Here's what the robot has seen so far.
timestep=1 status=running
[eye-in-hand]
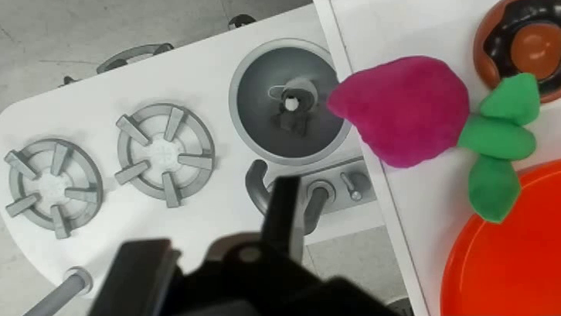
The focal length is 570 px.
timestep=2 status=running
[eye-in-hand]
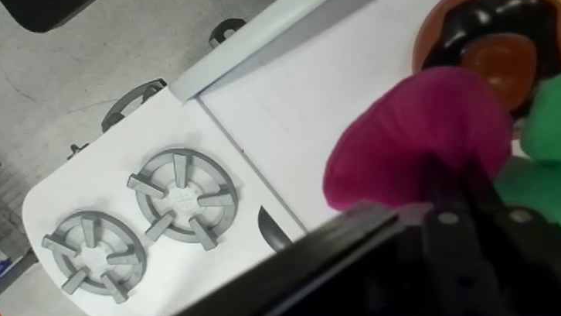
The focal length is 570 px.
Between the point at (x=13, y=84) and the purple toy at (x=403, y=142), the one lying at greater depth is the point at (x=13, y=84).
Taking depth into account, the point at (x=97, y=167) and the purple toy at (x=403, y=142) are 655 millimetres apart.
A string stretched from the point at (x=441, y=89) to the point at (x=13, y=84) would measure 1299 millimetres.
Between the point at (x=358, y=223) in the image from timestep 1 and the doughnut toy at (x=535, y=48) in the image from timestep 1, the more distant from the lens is the point at (x=358, y=223) in the image from timestep 1.
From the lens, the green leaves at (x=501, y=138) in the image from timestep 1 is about 288 millimetres away.
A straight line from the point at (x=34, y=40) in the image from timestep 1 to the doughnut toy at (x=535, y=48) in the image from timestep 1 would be 1225 millimetres long.
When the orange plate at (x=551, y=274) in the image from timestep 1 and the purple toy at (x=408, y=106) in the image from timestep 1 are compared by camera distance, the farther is the orange plate.
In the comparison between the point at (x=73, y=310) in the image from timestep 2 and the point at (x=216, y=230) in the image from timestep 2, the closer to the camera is the point at (x=216, y=230) in the image from timestep 2.
